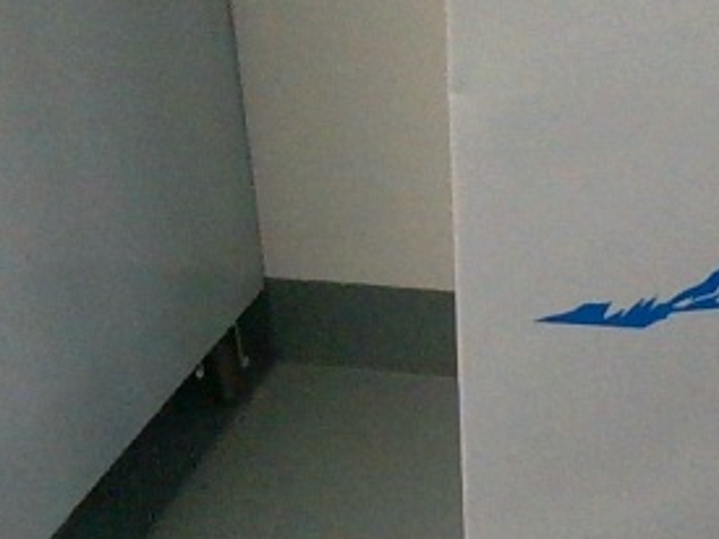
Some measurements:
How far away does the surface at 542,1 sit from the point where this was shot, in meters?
0.370 m
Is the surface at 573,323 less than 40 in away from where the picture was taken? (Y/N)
Y
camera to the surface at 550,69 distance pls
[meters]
0.379 m
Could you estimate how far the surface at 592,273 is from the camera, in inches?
15.9 in
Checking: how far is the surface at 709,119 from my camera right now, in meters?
0.365 m
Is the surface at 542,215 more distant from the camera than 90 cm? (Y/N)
N
